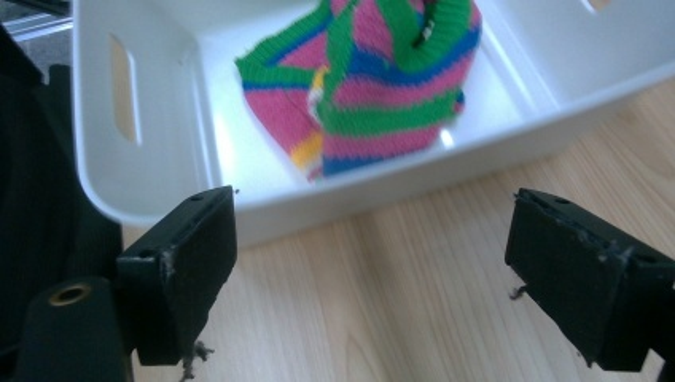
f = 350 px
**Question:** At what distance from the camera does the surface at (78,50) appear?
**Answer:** It's roughly 17.5 centimeters from the lens.

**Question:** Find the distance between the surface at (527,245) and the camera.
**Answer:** Looks like 8.6 centimeters.

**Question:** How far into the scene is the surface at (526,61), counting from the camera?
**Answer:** 25.4 centimeters.

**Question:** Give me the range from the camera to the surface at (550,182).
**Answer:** 22.1 centimeters or so.

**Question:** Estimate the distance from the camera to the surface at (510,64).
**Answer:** It's about 25.3 centimeters away.

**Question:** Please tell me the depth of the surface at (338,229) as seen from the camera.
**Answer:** It's about 22.0 centimeters away.

